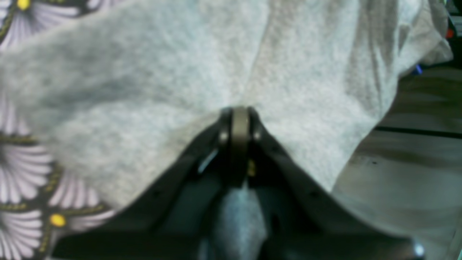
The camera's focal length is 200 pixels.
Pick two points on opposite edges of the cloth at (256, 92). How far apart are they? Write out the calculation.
Physical size ≈ 23.2 cm
Endpoints: (20, 113), (397, 81)
Size in the image = √((397 − 20)² + (113 − 81)²) = 378 px
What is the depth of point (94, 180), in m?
0.080
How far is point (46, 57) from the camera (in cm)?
6.8
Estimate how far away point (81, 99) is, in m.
0.076
